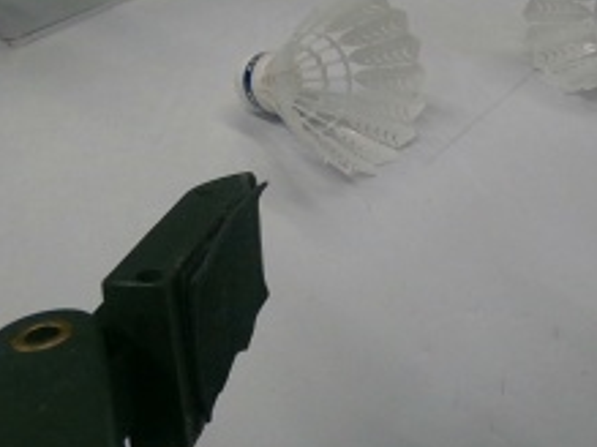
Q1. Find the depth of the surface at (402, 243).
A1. approximately 18.9 cm

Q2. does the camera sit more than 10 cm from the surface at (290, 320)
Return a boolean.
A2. true

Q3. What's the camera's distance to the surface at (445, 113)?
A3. approximately 23.8 cm

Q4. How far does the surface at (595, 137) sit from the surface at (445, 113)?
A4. approximately 6.0 cm

